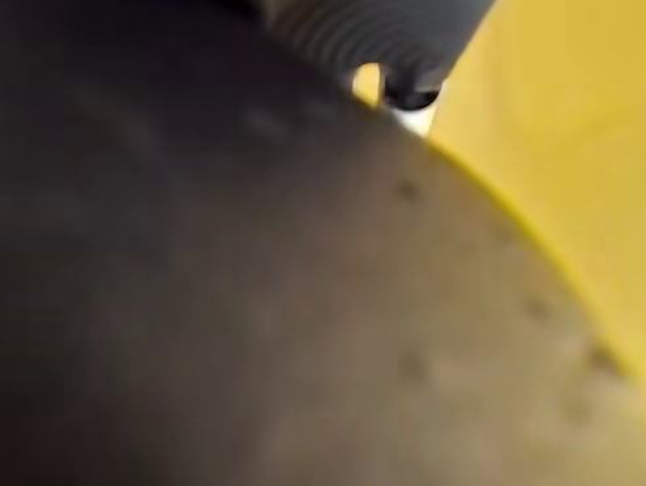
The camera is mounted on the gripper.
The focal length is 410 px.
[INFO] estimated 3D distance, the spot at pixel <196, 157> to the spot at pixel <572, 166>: 0.12 metres.
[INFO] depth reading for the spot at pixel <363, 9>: 0.07 metres.
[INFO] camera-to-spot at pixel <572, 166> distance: 0.13 metres.
